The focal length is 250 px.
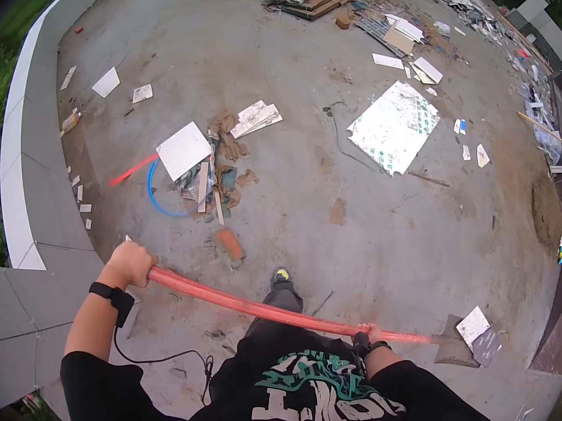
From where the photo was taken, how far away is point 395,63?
72.45 inches

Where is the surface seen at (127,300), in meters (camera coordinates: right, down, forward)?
(-0.313, 0.170, 0.403)

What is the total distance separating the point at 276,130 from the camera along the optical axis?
5.101 ft

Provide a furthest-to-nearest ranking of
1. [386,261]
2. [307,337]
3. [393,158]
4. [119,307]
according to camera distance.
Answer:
[393,158]
[386,261]
[307,337]
[119,307]

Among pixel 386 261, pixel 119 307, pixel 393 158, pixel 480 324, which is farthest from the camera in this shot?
pixel 393 158

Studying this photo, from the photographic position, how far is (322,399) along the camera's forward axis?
0.712 ft

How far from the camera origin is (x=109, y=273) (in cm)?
34.9

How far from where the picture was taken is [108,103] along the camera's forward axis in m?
1.476

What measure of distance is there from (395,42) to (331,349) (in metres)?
2.658

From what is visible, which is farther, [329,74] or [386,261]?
[329,74]

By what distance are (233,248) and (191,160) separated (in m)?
0.586

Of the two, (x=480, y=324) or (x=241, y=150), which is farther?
(x=241, y=150)

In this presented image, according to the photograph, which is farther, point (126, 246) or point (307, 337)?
point (307, 337)

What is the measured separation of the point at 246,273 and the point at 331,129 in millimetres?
1059

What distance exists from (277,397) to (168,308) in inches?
50.50

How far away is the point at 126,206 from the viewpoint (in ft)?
4.529

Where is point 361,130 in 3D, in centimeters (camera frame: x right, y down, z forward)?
(53.2, -55.1, 157.0)

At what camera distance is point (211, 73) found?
1.627 m

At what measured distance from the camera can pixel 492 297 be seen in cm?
139.8

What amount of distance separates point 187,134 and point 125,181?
51.3 centimetres

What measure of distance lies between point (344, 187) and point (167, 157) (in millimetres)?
1132

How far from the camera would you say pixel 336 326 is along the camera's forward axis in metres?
0.563

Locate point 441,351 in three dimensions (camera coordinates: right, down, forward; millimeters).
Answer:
(678, 622, 785)
